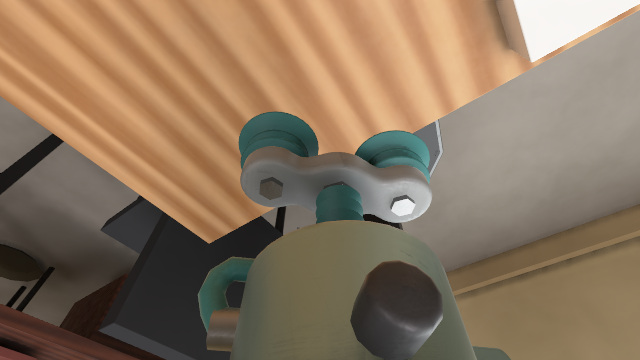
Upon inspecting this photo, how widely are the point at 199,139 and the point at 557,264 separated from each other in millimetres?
2114

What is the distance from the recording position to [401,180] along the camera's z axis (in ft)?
0.36

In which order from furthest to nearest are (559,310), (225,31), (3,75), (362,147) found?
(559,310) > (3,75) > (225,31) > (362,147)

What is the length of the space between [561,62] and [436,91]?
3.875ft

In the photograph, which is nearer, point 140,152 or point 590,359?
point 140,152

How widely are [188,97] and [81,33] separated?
132 mm

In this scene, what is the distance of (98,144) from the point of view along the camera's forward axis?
466mm

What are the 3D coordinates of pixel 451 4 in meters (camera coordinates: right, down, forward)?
(0.146, -0.195, 0.350)

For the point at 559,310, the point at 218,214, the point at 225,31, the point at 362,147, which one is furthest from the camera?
the point at 559,310

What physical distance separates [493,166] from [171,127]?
59.89 inches

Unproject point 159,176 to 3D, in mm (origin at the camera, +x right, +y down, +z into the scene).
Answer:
(-256, -6, 504)

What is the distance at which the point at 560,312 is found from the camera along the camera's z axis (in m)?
1.66

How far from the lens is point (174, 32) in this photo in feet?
1.21

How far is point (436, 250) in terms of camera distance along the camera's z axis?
1944mm

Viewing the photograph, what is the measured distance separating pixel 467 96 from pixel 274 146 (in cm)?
38.4

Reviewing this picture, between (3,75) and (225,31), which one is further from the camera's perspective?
(3,75)

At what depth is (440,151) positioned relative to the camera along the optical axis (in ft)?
3.88

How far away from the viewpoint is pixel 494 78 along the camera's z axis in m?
0.40

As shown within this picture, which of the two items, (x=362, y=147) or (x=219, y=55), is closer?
(x=362, y=147)

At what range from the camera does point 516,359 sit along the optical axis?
1635 millimetres

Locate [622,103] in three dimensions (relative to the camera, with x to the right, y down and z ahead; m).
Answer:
(1.277, -0.323, 1.332)

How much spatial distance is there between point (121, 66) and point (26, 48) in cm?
10.9

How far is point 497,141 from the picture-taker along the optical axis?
1451mm
